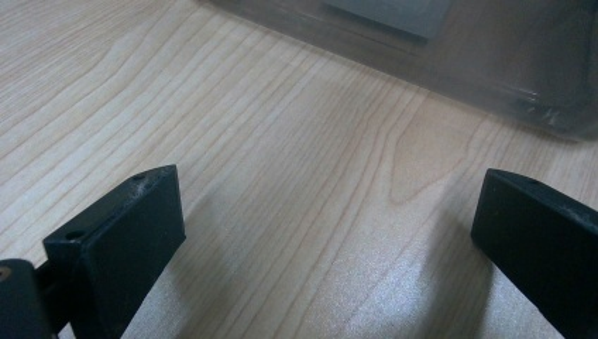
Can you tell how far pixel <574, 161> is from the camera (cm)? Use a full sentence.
In this image, the depth of pixel <574, 161> is roughly 10.8 centimetres.

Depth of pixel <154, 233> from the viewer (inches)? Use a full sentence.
Pixel <154, 233> is at a depth of 2.8 inches.

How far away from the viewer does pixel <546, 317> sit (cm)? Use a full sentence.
The camera sees pixel <546, 317> at a depth of 6.7 centimetres.

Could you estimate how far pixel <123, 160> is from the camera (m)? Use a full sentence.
Seen from the camera, pixel <123, 160> lies at a depth of 0.107 metres.

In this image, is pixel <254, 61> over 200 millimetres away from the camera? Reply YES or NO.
NO

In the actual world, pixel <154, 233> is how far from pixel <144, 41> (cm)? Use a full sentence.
distance from pixel <154, 233> to pixel <144, 41> is roughly 9.7 centimetres

